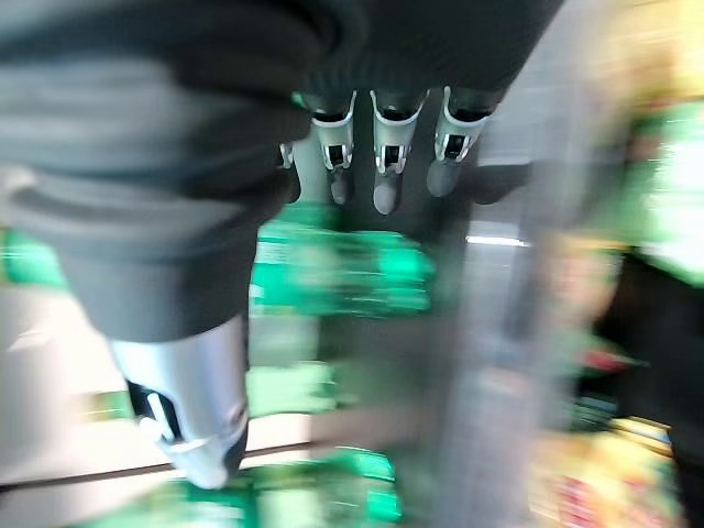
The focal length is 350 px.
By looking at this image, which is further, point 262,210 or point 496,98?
point 496,98

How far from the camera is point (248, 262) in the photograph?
2.68 inches

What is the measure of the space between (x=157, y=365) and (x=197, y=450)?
0.028 meters

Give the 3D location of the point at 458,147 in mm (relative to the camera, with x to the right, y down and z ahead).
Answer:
(53, -57, 150)

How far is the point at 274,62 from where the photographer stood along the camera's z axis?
0.048 m

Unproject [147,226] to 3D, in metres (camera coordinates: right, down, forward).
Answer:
(-0.028, -0.008, 0.051)

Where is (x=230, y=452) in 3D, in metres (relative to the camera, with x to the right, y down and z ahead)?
(-0.027, 0.045, 0.091)

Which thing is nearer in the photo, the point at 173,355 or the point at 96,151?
the point at 96,151

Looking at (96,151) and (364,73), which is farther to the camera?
(364,73)

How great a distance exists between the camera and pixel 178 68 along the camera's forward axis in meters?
0.041

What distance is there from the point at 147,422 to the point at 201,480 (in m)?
0.026

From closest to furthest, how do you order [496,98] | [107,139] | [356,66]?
[107,139] < [356,66] < [496,98]

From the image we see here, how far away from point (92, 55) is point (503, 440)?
0.962 ft

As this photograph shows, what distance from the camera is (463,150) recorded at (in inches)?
6.10

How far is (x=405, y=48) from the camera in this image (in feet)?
0.211

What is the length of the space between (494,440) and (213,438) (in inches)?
9.35

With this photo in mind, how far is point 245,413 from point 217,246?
0.169 ft

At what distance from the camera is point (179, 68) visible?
4.1 cm

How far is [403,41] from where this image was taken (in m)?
0.062

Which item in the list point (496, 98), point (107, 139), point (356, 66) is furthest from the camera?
point (496, 98)

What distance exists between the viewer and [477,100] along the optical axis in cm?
11.2

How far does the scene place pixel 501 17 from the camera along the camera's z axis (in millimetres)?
60

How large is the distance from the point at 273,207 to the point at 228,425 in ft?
0.184
